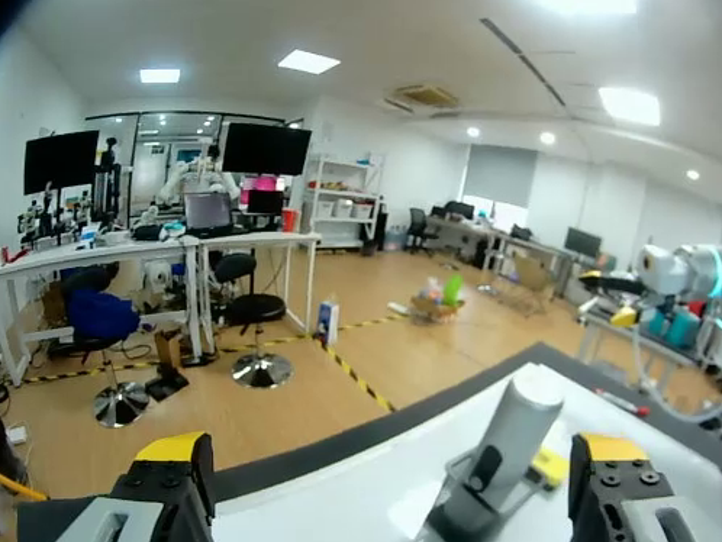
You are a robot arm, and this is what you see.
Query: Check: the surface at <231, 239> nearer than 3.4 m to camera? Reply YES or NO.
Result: YES.
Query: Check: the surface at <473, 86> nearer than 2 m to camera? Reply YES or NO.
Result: NO.
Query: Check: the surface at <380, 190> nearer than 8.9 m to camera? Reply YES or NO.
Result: YES.
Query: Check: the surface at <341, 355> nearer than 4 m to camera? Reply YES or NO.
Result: YES.
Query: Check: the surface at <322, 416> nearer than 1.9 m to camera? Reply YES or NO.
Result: YES.
